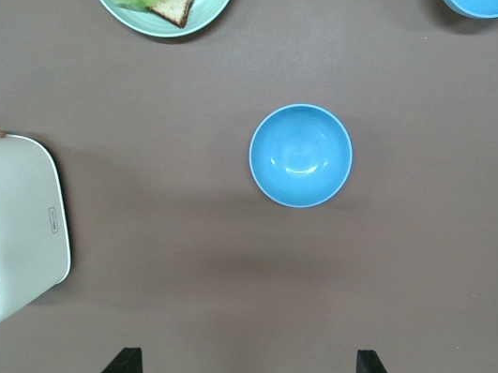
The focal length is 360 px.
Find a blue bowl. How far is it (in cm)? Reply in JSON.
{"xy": [301, 148], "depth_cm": 51.5}
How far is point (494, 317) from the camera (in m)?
0.59
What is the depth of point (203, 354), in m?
0.63
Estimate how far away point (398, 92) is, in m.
0.50
